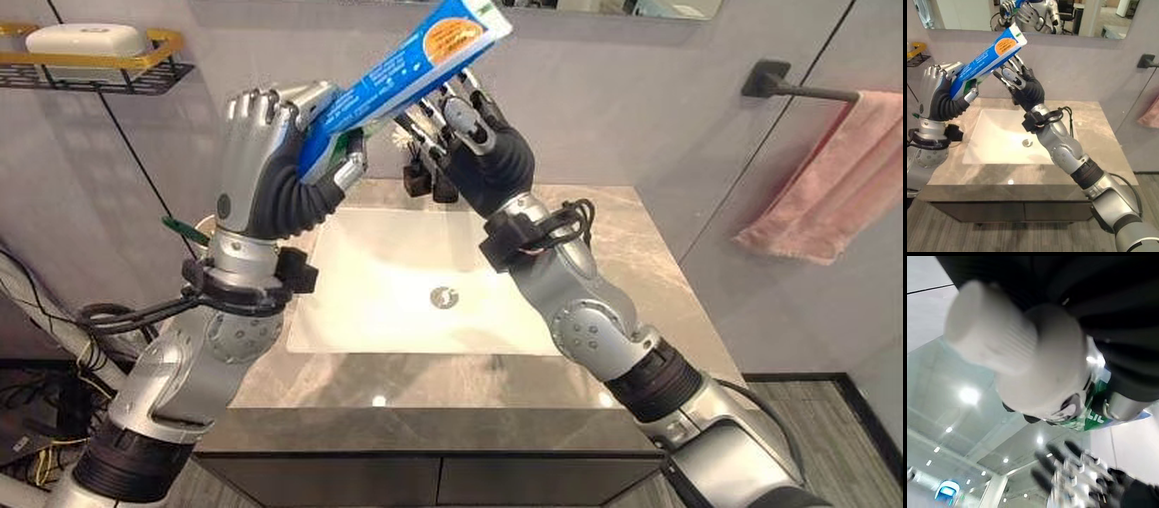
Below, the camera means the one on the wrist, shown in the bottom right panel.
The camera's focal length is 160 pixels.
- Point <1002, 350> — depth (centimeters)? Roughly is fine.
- I'd estimate 5 cm.
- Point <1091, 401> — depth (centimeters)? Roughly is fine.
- I'd estimate 10 cm.
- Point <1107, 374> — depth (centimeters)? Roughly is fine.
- I'd estimate 9 cm.
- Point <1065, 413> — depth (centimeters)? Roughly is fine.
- I'd estimate 8 cm.
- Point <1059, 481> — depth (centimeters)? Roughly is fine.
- I'd estimate 16 cm.
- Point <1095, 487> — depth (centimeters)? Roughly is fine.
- I'd estimate 14 cm.
